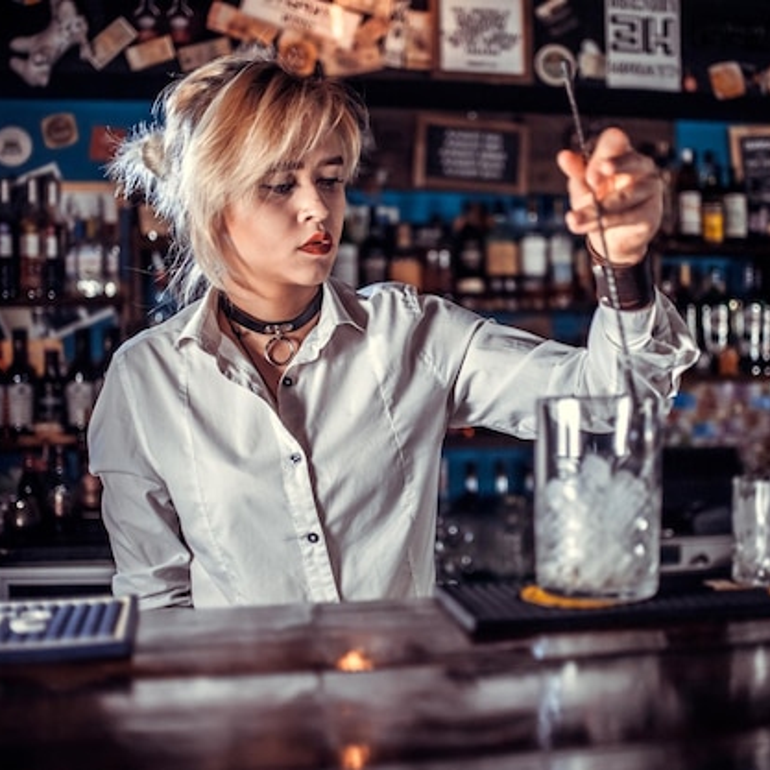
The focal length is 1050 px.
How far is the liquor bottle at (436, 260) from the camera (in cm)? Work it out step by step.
Endpoints: (434, 216), (436, 294)
Real size ≈ 30.0 cm
Size in the image = √((436 − 434)² + (294 − 216)²) = 78 px
Depth = focal length × real size ÷ size in the image = 1050 × 30.0 ÷ 78 = 403.8 cm
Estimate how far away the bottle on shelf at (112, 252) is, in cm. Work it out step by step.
Endpoints: (111, 193), (111, 297)
Real size ≈ 38.4 cm
Size in the image = 297 − 193 = 104 px
Depth = focal length × real size ÷ size in the image = 1050 × 38.4 ÷ 104 = 387.7 cm
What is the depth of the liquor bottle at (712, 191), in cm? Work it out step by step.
Endpoints: (711, 151), (711, 243)
Real size ≈ 38.2 cm
Size in the image = 243 − 151 = 92 px
Depth = focal length × real size ÷ size in the image = 1050 × 38.2 ÷ 92 = 436.0 cm
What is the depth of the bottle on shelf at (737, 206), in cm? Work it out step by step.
Endpoints: (733, 180), (736, 238)
Real size ≈ 24.2 cm
Size in the image = √((736 − 733)² + (238 − 180)²) = 58 px
Depth = focal length × real size ÷ size in the image = 1050 × 24.2 ÷ 58 = 438.1 cm
